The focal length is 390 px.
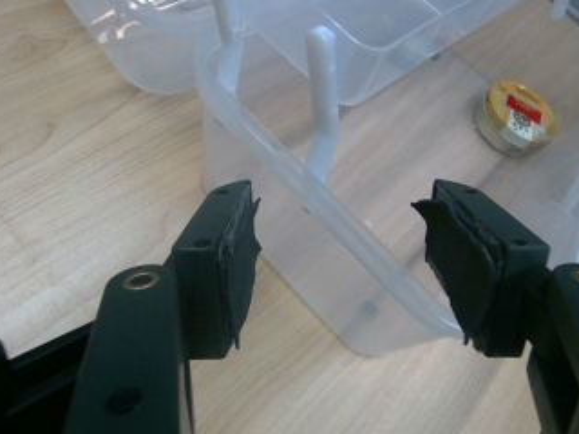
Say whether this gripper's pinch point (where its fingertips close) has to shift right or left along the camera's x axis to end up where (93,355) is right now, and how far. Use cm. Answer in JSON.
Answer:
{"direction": "left", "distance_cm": 4.0}

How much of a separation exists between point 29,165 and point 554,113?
46.0 centimetres

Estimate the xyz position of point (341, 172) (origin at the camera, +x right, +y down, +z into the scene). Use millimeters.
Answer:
(39, -33, 293)

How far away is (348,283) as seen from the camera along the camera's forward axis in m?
0.196

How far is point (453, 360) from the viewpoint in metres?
0.245

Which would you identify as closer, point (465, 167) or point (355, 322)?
point (355, 322)

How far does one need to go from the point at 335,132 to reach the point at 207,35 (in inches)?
2.98

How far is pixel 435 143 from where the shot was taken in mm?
328

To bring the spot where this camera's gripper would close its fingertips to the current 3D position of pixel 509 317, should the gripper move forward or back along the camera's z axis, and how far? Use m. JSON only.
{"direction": "back", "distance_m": 0.029}

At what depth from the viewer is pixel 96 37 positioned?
11.94 inches

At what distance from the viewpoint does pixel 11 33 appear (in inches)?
11.34

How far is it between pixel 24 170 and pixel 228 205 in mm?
209

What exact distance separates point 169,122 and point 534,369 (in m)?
0.266

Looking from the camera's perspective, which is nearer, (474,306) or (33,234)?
(474,306)

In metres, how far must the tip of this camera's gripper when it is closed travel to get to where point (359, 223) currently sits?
0.052

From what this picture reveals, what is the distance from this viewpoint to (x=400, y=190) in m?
0.298

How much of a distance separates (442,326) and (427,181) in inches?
7.28

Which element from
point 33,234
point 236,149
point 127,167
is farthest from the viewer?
point 127,167

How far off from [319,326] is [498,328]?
0.545ft

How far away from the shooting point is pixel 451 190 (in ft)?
0.335

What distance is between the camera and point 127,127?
27.4 cm

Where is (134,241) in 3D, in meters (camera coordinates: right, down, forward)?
(-0.091, 0.015, 0.239)

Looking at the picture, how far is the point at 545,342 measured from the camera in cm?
7.0

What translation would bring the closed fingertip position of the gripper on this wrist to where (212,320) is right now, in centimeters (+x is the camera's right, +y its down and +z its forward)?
(-2.8, 2.6, -2.5)

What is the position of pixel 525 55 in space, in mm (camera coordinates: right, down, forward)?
(267, -183, 424)

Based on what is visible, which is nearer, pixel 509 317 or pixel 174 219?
pixel 509 317

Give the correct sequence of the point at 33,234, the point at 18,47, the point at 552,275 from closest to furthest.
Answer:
1. the point at 552,275
2. the point at 33,234
3. the point at 18,47
